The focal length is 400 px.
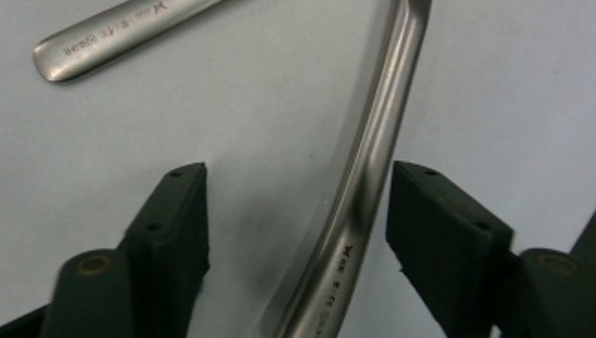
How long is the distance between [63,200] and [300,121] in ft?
0.232

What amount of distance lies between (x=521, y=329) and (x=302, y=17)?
0.304 ft

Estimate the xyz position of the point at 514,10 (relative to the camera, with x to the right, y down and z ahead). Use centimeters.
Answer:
(6.7, -5.0, 12.8)

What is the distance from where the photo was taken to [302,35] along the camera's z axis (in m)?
0.116

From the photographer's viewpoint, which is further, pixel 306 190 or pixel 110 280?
pixel 306 190

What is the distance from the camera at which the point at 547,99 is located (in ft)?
0.430

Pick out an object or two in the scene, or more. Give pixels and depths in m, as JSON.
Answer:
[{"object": "fork handle", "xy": [156, 13], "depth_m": 0.106}, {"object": "knife handle", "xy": [373, 172], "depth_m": 0.118}]

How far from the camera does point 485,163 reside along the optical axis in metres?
0.128

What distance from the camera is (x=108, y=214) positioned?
0.108 m

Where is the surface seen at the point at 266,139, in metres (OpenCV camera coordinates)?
(-0.010, -0.009, 0.115)

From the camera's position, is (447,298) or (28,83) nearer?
(447,298)

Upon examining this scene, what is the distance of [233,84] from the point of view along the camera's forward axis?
0.370 ft

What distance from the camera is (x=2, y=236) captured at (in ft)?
0.338

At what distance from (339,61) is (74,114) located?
0.253ft

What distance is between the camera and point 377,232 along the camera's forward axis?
0.400ft

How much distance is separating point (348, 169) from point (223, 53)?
49 mm

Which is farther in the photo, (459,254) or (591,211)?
(591,211)

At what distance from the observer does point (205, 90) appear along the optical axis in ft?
0.366
